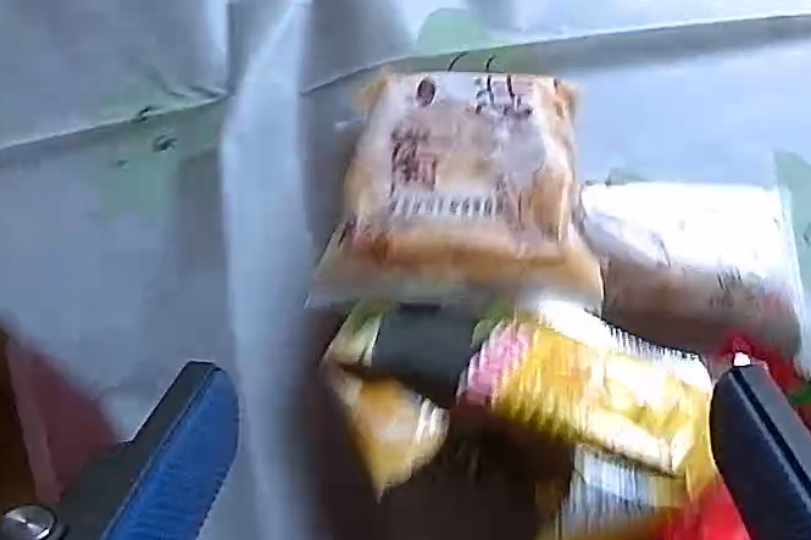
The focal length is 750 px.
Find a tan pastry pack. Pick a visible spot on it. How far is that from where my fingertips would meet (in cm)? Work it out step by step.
Where the fingertips would meet: at (471, 361), depth ≈ 13.1 cm
Tan pastry pack: at (460, 187), depth ≈ 20.2 cm
Ahead = object depth - fingertip depth = 20.2 - 13.1 = 7.1 cm
Right of the fingertips ≈ -0.3 cm
Down from the fingertips ≈ -2.9 cm
Total distance = √(ahead² + right² + down²) = √(7.1² + (-0.3)² + (-2.9)²) = 7.7 cm
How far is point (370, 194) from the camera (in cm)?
20.0
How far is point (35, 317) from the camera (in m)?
0.210
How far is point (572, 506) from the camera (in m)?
0.147
